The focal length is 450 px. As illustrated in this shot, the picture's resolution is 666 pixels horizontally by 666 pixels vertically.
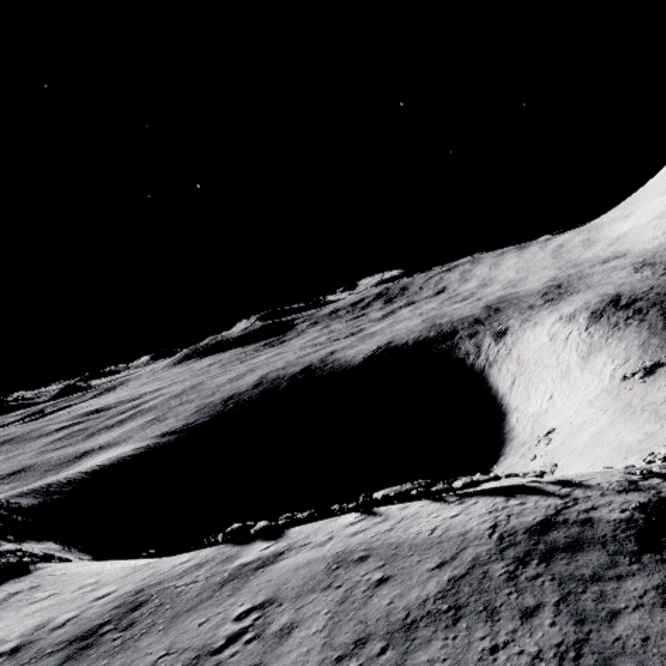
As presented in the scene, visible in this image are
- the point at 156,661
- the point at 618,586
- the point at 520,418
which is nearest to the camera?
the point at 618,586

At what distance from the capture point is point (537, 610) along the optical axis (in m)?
11.2

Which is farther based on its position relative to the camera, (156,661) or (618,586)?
(156,661)

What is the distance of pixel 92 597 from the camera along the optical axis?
18759 millimetres

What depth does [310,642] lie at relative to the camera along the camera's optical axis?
475 inches

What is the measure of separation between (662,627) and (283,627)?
937cm

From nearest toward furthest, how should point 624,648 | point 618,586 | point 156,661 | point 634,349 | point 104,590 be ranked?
point 624,648
point 618,586
point 156,661
point 104,590
point 634,349

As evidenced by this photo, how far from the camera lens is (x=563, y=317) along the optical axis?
7814cm

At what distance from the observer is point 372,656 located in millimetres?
11057

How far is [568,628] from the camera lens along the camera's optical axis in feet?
34.1

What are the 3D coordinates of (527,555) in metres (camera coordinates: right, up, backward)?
(5.72, -6.53, -13.27)

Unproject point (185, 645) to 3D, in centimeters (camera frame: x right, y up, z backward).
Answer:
(-431, -916, -1360)

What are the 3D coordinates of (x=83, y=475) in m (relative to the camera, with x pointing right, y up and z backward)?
(-37.96, -21.73, -70.52)

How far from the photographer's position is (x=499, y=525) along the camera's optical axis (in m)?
15.1

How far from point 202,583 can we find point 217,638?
368cm

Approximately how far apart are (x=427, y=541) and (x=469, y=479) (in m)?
4.92

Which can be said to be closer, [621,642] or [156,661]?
[621,642]

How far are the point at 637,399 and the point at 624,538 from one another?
4727 centimetres

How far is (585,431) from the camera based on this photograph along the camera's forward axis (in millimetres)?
54154

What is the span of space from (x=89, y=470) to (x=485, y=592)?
247 feet

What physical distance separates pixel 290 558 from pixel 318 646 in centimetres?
508

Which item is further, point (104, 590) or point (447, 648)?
point (104, 590)

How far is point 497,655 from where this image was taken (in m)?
10.2
